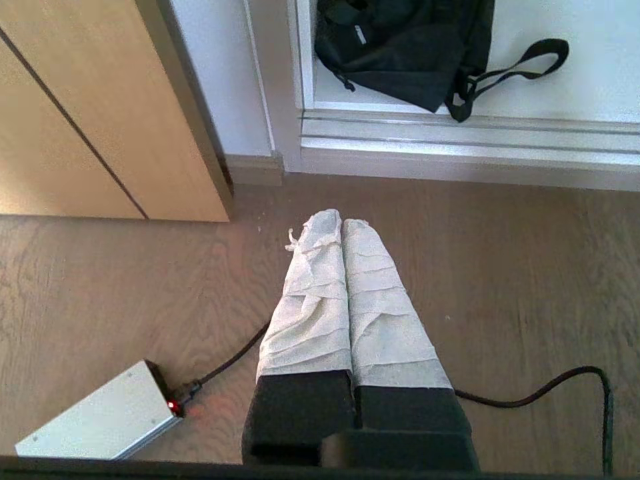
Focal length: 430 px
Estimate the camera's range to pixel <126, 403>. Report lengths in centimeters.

about 61 cm

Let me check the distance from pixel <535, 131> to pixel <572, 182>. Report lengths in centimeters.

about 12 cm

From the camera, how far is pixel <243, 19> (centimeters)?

about 53 cm

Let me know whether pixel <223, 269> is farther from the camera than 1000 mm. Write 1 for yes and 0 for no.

0

